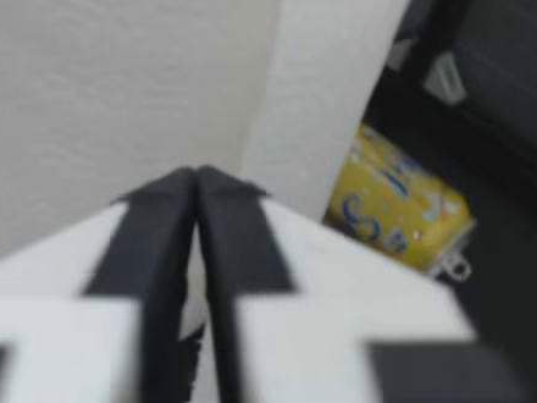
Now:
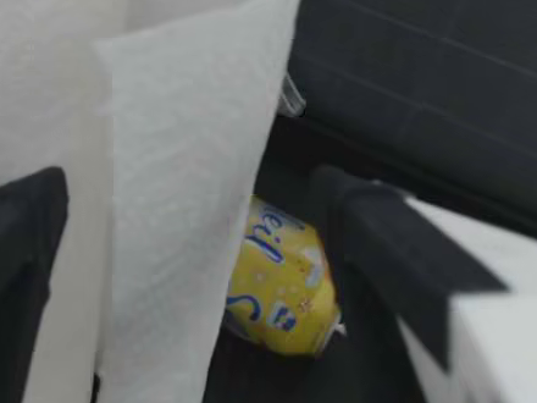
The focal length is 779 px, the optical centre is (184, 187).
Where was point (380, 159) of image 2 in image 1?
[523, 153]
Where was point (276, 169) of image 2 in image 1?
[424, 142]
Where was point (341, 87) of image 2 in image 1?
[502, 86]
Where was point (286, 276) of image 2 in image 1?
[407, 209]
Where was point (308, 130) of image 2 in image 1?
[461, 116]
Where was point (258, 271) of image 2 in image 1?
[384, 201]
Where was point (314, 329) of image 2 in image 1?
[421, 256]
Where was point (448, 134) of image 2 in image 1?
out of view
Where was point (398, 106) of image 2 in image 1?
out of view
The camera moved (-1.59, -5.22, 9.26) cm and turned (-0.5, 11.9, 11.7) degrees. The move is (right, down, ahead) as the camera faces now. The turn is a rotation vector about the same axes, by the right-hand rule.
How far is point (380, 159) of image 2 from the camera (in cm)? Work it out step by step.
Same point in image 1: (523, 153)
Lens distortion: small
With the camera's turn undone = (523, 153) rotated by (0.5, -11.9, -11.7) degrees = (332, 101)
Parallax in y = 101 - 159 = -58 px
Pixels from centre = 101 - 187 = -86 px
Depth = (focal length * move down - pixels from centre * move ahead) / parallax = (779 * (-5.22) - (-86) * 9.26) / (-58) = (-4066.38 - (-796.36)) / (-58) = -3270.02 / (-58) = 56.4 cm
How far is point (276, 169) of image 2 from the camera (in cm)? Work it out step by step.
Same point in image 1: (424, 142)
Lens distortion: small
With the camera's turn undone = (424, 142) rotated by (0.5, -11.9, -11.7) degrees = (242, 107)
Parallax in y = 107 - 169 = -62 px
Pixels from centre = 107 - 187 = -80 px
Depth = (focal length * move down - pixels from centre * move ahead) / parallax = (779 * (-5.22) - (-80) * 9.26) / (-62) = (-4066.38 - (-740.8)) / (-62) = -3325.58 / (-62) = 53.6 cm
